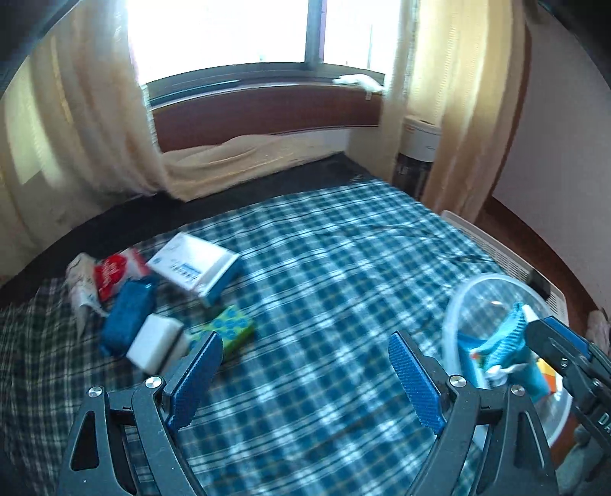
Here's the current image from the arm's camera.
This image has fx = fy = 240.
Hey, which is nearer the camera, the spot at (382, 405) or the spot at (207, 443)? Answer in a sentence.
Pretty sure it's the spot at (207, 443).
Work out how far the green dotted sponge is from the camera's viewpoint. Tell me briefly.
Looks like 19 cm.
